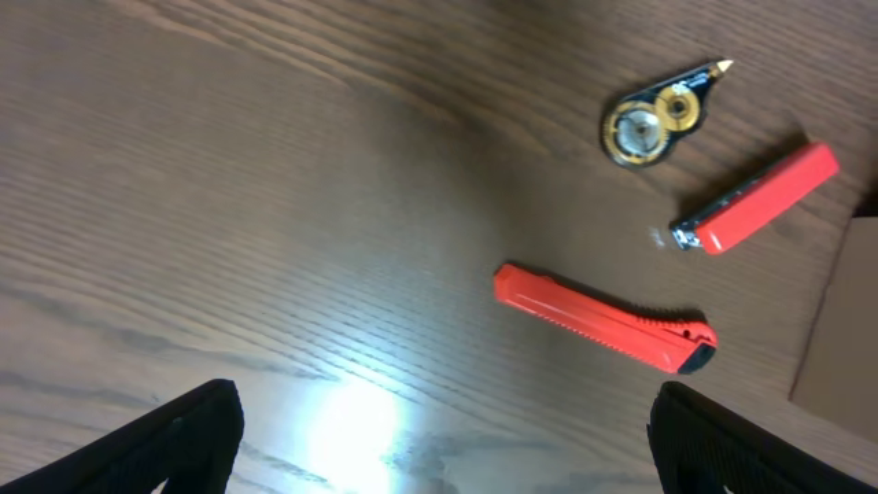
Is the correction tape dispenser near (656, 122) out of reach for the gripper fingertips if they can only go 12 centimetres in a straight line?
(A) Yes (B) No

A

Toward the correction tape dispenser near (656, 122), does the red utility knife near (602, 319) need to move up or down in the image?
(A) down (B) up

B

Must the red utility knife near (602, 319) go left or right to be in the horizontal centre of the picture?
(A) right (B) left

B

